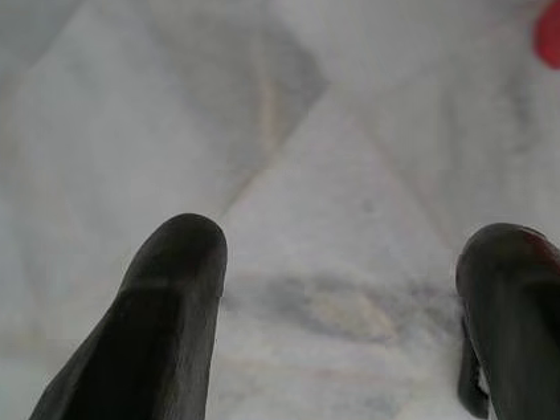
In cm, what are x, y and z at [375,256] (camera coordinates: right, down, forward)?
(11.7, 5.7, 65.7)

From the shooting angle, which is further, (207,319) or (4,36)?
(4,36)

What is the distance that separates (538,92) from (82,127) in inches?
24.14

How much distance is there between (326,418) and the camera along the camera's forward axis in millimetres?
660

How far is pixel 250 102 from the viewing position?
688 millimetres

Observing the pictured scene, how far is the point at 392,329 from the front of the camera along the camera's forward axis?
650 mm

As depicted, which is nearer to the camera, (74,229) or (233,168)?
(233,168)

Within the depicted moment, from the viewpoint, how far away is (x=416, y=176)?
65.1cm

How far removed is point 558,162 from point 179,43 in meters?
0.497

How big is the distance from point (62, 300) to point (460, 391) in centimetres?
54.1

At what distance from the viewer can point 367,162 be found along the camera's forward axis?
0.661 metres

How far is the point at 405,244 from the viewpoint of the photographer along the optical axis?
0.651 m

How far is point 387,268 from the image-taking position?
654 millimetres

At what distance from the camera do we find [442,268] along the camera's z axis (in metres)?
0.644

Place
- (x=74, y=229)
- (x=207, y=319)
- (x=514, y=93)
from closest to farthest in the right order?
(x=207, y=319), (x=514, y=93), (x=74, y=229)

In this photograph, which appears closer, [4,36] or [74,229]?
[74,229]

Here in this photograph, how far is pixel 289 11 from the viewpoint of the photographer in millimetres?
683

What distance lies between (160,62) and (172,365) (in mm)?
718

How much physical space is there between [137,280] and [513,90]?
649 mm

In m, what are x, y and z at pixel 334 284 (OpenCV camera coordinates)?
(0.067, 0.092, 0.663)

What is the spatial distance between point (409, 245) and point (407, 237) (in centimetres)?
1.0

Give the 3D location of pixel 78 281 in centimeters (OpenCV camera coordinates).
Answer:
(-27.5, 9.8, 74.8)

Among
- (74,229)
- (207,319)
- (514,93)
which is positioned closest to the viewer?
(207,319)
